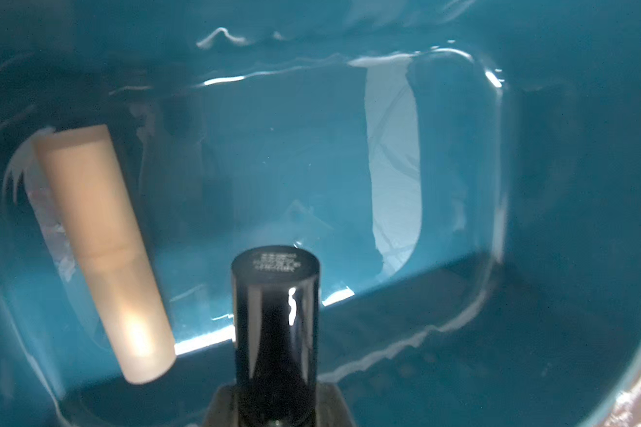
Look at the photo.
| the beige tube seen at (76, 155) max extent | 84 millimetres. |
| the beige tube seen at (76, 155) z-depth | 94 millimetres. |
